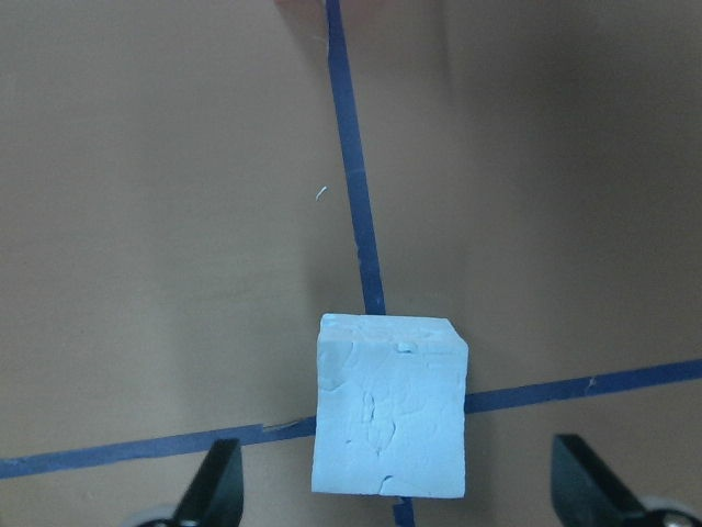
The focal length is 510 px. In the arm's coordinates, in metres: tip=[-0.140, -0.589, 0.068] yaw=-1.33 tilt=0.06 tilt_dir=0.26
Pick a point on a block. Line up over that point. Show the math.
Block: pixel (389, 407)
Spot straight below the gripper: (387, 412)
Gap right in the image ≈ 0.000 m
Gap up in the image ≈ 0.002 m
Image right, in the arm's axes = (cos(yaw), sin(yaw)) = (cos(-1.33), sin(-1.33)) = (0.238, -0.971)
Image up, in the arm's axes = (-sin(yaw), cos(yaw)) = (0.971, 0.238)
Move = gap right * image right + gap up * image up = 0.000 * (0.238, -0.971) + 0.002 * (0.971, 0.238) = (0.002, 0.000) m
Target = tip + move = (-0.140, -0.589) + (0.002, 0.000) = (-0.138, -0.589) m
Distance to move = sqrt(0.002^2 + 0.000^2) = 0.002 m
Lined up before the move (within 0.02 m)? 0.002 < 0.02, so yes
